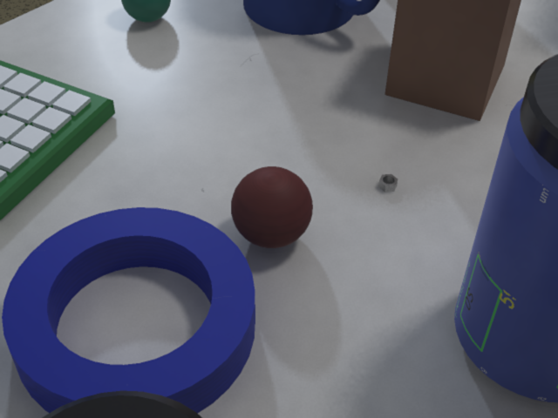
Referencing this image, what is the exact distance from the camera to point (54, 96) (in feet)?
1.597

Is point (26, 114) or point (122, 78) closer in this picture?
point (26, 114)

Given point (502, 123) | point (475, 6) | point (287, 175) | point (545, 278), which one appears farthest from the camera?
point (502, 123)

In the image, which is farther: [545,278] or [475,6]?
[475,6]

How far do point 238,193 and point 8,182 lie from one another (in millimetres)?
132

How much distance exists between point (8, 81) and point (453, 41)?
0.904 feet

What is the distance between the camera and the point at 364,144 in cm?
48.6

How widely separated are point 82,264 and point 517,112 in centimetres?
21.8

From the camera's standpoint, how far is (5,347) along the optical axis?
37.8 cm

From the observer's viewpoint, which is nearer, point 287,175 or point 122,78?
point 287,175

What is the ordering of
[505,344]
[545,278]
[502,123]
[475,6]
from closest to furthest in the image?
[545,278]
[505,344]
[475,6]
[502,123]

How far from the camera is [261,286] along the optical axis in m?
0.406

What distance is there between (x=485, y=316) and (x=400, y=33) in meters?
0.207

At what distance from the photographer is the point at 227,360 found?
0.347 metres

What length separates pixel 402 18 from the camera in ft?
1.565

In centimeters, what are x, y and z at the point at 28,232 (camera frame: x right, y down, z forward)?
(-13.5, 1.2, 43.0)

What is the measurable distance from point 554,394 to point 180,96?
293 millimetres

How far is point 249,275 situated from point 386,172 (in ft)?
0.422

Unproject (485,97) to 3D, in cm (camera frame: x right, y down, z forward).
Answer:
(12.6, -6.9, 48.9)

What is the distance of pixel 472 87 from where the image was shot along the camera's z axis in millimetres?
488

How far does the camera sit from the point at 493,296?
335mm

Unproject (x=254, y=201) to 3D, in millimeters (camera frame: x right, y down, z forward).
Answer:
(-12, -4, 396)

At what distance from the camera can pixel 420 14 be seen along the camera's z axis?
0.470 meters
